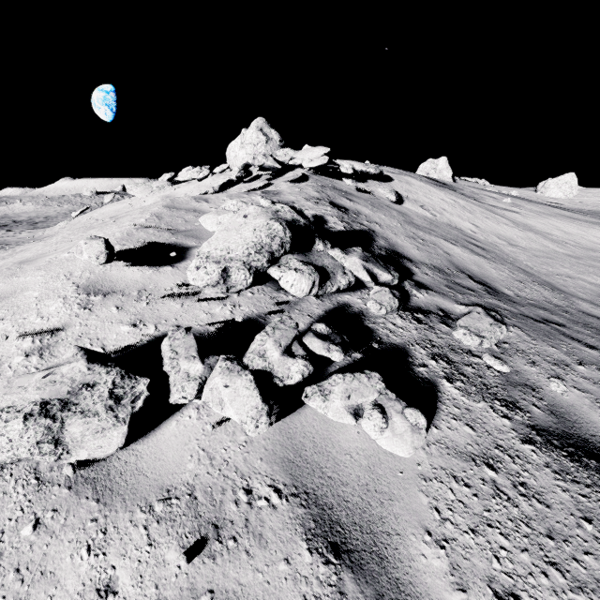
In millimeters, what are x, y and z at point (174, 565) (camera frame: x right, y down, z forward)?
(-686, 1457, 1645)

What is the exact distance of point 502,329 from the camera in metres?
4.07

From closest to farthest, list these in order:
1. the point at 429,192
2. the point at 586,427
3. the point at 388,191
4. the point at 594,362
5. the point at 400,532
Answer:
the point at 400,532 → the point at 586,427 → the point at 594,362 → the point at 388,191 → the point at 429,192

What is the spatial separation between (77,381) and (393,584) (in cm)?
238

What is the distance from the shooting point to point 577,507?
7.40ft

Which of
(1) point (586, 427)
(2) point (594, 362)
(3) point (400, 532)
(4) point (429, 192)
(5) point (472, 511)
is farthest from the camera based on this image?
(4) point (429, 192)

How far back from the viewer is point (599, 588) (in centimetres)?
185

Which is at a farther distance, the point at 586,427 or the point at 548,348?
the point at 548,348

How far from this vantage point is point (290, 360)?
8.55 ft

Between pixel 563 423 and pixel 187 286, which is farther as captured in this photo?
pixel 187 286

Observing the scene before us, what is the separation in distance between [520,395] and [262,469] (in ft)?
9.26

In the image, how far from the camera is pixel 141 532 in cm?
180

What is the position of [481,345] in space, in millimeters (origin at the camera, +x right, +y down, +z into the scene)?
(2309, 579, 3818)

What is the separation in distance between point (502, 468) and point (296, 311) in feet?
8.24

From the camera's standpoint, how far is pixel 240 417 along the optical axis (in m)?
2.16

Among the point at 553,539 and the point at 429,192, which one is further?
the point at 429,192

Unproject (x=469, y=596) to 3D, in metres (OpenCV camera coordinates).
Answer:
(0.97, 1.70, 1.72)

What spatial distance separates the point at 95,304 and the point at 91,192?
295 feet

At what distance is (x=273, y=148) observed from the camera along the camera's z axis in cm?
1614

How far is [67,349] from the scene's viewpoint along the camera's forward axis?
288cm

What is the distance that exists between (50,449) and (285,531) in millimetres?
1583

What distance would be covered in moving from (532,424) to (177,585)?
3166mm

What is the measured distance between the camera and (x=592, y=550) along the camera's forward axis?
202 cm
